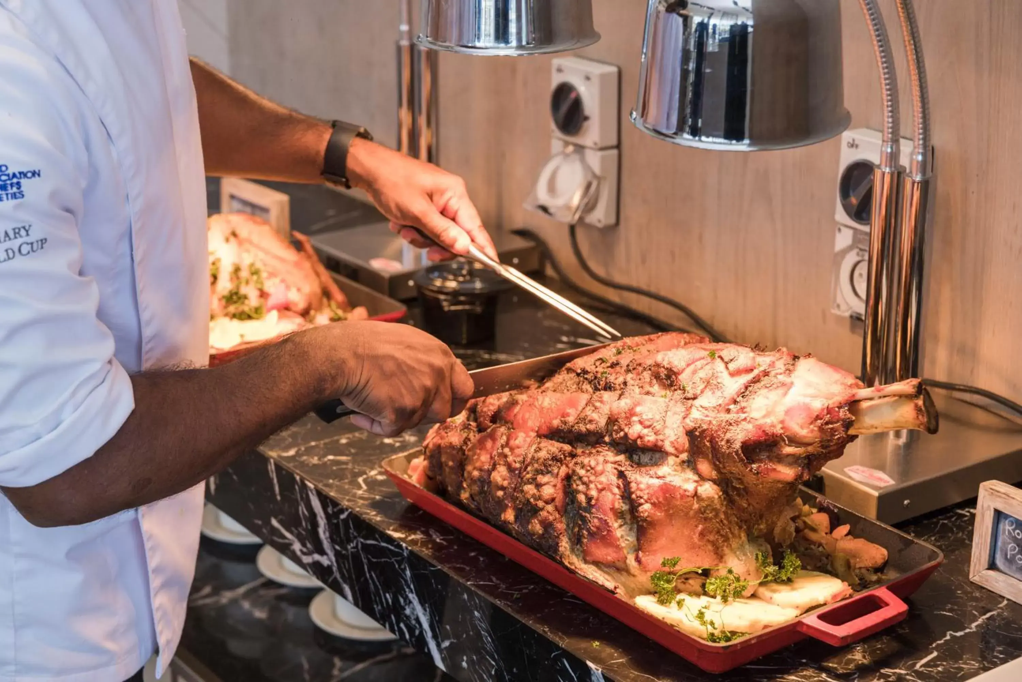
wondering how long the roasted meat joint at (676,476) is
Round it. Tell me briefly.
Estimated 0.5 m.

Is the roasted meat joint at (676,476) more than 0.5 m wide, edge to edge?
no

